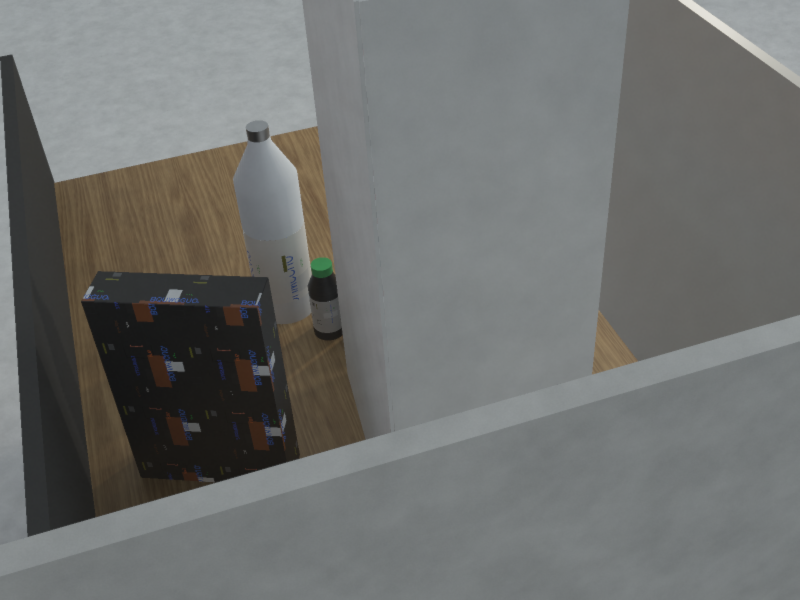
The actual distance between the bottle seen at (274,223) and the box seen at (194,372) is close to 0.31 metres.
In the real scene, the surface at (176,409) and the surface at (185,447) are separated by 0.07 metres, point to point.
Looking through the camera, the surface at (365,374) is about 1.13 metres away.
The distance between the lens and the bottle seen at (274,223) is 1.36 metres.
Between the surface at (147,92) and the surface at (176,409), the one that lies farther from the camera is the surface at (147,92).
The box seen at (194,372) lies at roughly 1.13 metres from the camera.
